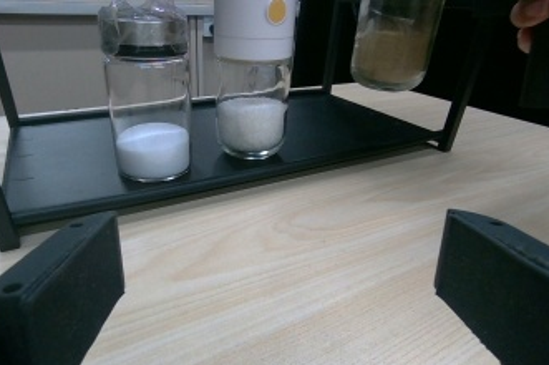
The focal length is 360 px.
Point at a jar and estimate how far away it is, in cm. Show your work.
Pixel: (398, 22)
Edge pixels: (357, 36), (430, 48)
Span in the image = √((430 - 357)² + (48 - 36)²) = 74 px
Actual span ≈ 5.6 cm
Depth = focal length × actual span / span in the image = 360 × 5.6 / 74 = 27.2 cm
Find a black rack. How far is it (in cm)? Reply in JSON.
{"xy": [63, 183], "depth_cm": 25.6}
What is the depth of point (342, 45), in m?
1.416
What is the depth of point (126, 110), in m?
0.235
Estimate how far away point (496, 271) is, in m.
0.078
